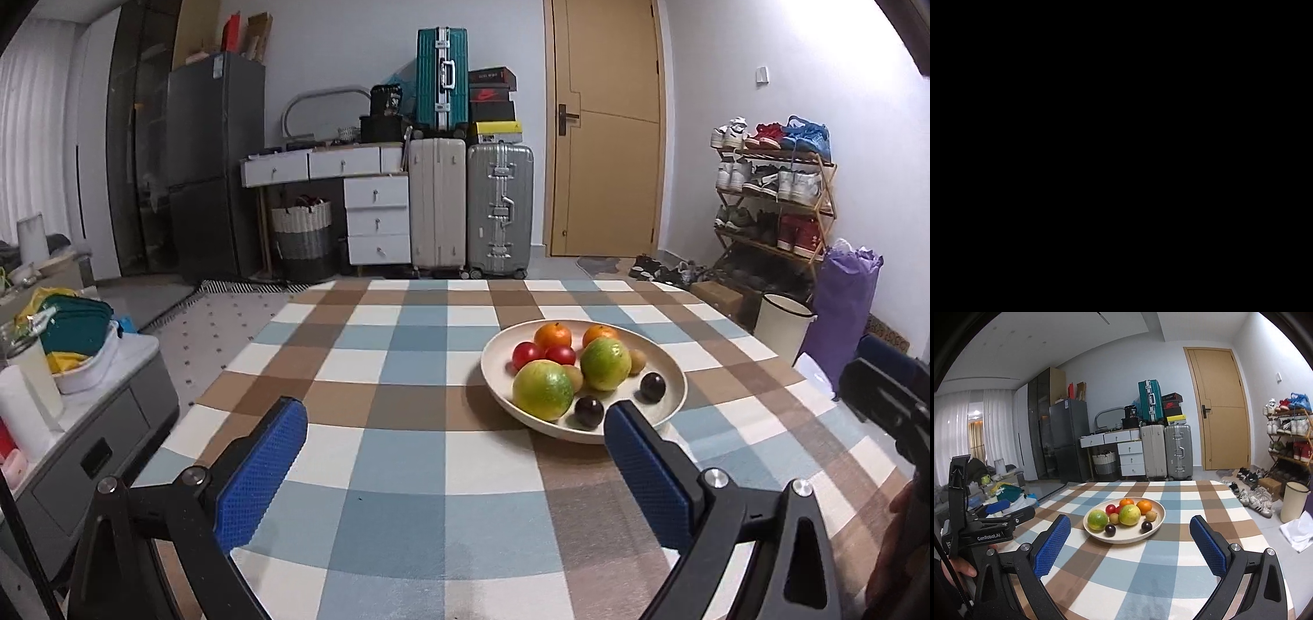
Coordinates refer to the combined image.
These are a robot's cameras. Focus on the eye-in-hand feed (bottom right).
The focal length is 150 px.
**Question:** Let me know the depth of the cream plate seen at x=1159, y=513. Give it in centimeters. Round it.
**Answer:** ~36 centimeters

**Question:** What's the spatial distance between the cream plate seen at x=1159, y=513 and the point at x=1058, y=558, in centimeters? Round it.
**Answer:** ~26 centimeters

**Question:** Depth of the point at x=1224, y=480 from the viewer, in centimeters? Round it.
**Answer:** ~168 centimeters

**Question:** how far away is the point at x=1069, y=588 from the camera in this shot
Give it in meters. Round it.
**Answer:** ~0.16 meters

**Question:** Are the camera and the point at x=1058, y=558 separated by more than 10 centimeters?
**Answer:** Yes

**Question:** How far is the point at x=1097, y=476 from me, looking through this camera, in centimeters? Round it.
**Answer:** ~244 centimeters

